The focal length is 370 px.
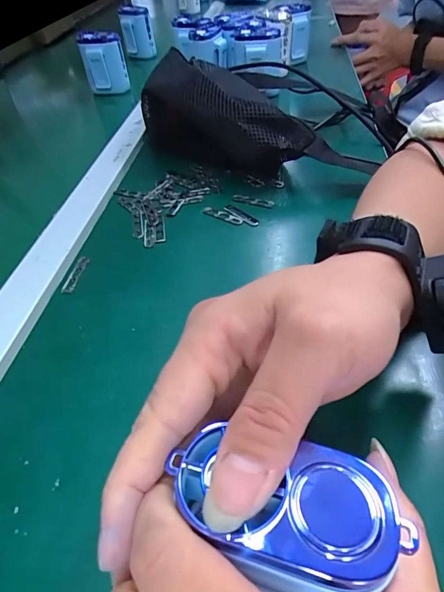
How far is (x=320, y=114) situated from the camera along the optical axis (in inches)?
20.19

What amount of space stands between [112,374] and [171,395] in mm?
135

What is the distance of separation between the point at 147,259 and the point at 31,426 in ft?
0.52

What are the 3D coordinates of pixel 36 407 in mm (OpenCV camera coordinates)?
(-115, 69, 231)

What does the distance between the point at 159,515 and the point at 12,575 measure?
121mm

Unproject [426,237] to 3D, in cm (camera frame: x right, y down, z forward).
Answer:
(14.1, -4.0, 25.6)

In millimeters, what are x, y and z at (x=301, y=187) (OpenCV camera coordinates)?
(82, -112, 383)

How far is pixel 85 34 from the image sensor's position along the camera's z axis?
1.951 feet

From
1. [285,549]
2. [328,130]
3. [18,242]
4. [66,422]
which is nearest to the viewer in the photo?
[285,549]

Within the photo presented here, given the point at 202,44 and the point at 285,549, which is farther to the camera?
the point at 202,44

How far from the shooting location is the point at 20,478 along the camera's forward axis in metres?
0.20

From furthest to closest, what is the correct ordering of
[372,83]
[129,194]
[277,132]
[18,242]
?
[18,242] > [372,83] > [129,194] > [277,132]

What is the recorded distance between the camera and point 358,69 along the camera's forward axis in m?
0.72

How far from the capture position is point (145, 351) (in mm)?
258

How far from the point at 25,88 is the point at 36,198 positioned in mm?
263

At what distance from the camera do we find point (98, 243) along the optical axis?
34.6 cm

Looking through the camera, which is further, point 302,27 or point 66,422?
point 302,27

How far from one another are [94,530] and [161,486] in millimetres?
94

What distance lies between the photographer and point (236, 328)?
5.09 inches

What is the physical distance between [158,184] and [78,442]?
0.28 metres

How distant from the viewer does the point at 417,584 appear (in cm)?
10.7

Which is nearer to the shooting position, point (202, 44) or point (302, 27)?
point (202, 44)

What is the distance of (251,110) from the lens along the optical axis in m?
0.36
